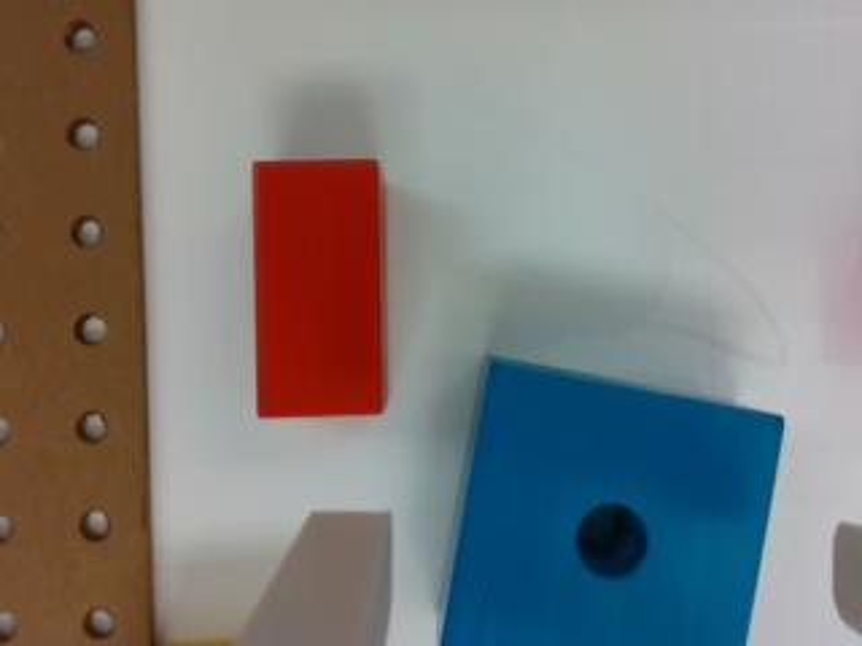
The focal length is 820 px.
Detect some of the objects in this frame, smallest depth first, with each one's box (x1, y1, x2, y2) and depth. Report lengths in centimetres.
1. red rectangular block: [253, 159, 385, 417]; 18.5 cm
2. blue block with hole: [442, 361, 784, 646]; 20.5 cm
3. brown pegboard: [0, 0, 154, 646]; 21.2 cm

